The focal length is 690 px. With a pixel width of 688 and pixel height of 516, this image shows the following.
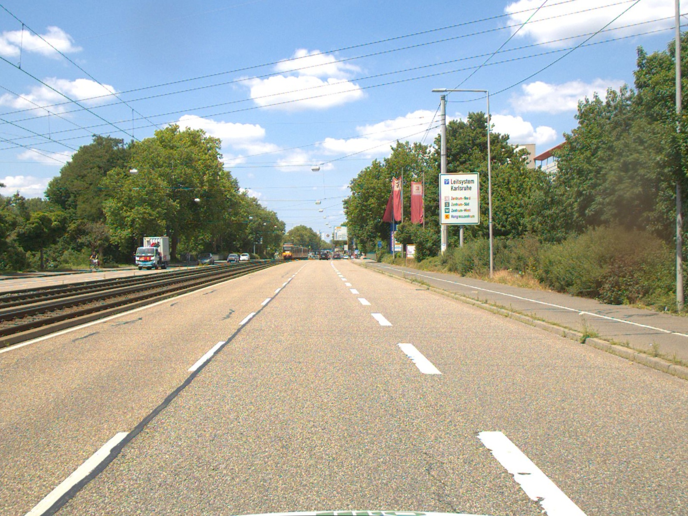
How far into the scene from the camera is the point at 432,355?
33.2 ft

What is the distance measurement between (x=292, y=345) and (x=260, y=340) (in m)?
0.85

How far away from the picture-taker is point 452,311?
17.6 metres

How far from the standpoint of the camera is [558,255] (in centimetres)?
2347

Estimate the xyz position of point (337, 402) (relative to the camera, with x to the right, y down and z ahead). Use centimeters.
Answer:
(-6, 139, 703)

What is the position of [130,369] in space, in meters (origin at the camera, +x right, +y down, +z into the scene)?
(-2.71, 1.34, 8.75)

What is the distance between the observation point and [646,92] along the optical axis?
30792 mm

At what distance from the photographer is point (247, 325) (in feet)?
45.7

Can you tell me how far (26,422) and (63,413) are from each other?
1.43 ft

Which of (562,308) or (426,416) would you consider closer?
(426,416)

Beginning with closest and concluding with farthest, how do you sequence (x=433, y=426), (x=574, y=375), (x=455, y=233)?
1. (x=433, y=426)
2. (x=574, y=375)
3. (x=455, y=233)

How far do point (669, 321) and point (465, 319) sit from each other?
13.9ft

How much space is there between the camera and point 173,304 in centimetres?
1916

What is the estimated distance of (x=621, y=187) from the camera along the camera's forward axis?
97.2 feet

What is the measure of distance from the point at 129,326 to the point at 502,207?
133ft

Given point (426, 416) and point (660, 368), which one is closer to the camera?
point (426, 416)

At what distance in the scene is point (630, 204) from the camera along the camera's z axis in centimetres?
3071

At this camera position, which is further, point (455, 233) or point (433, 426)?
point (455, 233)

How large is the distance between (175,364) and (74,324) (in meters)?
5.64

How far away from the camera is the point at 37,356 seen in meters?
9.72

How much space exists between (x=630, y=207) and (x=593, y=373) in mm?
25031

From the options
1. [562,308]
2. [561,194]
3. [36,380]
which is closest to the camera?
[36,380]

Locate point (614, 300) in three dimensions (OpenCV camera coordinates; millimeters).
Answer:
(7076, 1060, 18294)
